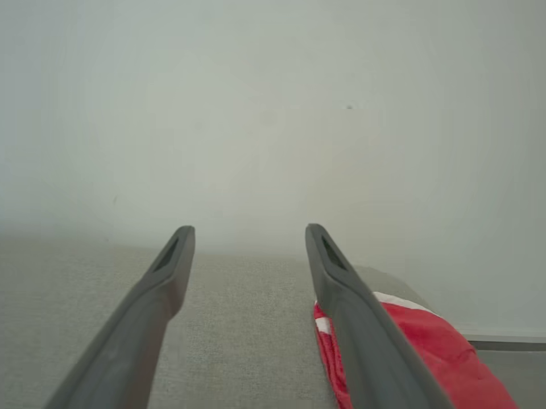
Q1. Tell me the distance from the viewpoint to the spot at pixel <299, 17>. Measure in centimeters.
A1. 40.1 centimeters.

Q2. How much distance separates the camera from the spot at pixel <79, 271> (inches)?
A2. 12.7 inches.

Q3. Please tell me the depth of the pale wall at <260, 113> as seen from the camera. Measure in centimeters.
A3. 44.3 centimeters.

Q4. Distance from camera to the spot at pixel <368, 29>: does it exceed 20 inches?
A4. Nope.

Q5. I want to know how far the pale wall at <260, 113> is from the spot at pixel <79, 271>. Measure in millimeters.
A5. 336 millimeters.

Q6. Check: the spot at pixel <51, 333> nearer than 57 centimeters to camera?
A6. Yep.

